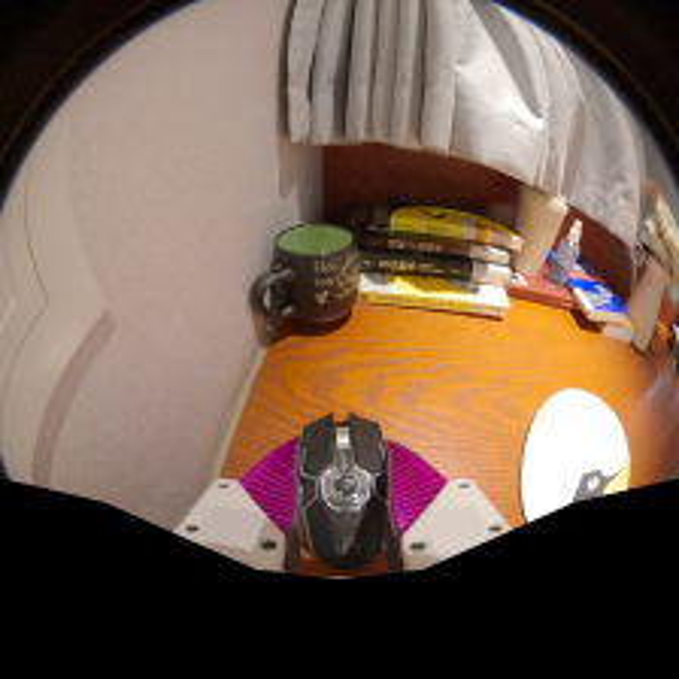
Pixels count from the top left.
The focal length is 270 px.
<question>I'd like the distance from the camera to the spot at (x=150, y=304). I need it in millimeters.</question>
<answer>about 111 millimeters</answer>
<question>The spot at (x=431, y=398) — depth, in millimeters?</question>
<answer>about 238 millimeters</answer>
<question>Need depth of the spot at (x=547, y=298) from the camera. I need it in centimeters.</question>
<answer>about 33.8 centimeters</answer>
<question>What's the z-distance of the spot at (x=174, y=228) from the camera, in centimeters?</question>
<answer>about 11.8 centimeters</answer>
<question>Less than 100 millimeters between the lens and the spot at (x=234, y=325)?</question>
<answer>no</answer>
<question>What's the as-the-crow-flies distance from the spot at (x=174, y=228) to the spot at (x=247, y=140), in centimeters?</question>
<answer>about 11.2 centimeters</answer>
